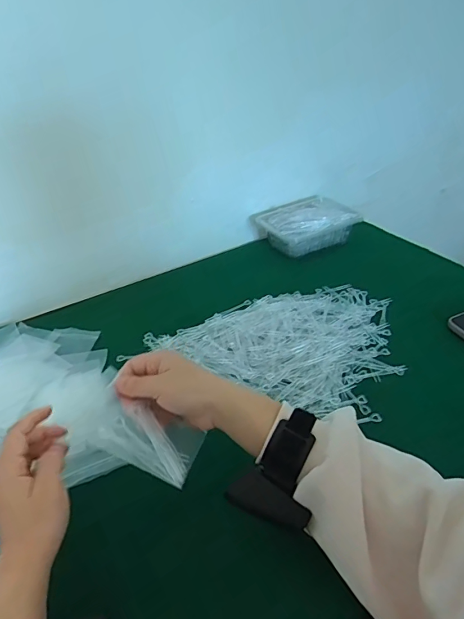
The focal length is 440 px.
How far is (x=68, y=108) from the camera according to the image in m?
0.805

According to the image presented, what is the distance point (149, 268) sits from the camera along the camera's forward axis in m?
0.923

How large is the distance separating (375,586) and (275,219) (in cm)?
61.9

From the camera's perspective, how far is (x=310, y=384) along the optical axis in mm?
548

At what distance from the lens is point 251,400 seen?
394 millimetres

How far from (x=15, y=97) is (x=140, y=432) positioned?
70.3 cm

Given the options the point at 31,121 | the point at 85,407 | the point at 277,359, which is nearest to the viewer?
the point at 85,407

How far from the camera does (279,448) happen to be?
1.266 ft

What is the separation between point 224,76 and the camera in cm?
91.6

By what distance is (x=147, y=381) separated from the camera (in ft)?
1.374

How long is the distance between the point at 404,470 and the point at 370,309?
0.344m

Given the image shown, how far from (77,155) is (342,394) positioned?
2.167 ft

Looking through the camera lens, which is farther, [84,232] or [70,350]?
[84,232]

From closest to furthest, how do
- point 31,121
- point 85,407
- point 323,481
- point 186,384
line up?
point 323,481, point 186,384, point 85,407, point 31,121

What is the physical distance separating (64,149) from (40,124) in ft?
0.189

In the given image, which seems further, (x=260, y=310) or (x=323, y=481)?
(x=260, y=310)

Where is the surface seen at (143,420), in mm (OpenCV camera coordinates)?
(-83, 105, 413)

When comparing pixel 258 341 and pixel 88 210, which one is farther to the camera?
pixel 88 210

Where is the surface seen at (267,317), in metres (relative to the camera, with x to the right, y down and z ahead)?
(0.053, 0.011, 0.647)

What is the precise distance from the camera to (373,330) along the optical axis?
0.630m

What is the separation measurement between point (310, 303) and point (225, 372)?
19.2 cm

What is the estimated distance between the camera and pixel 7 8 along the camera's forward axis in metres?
0.721

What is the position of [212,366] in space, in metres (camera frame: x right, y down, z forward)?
(-0.026, 0.077, 0.588)
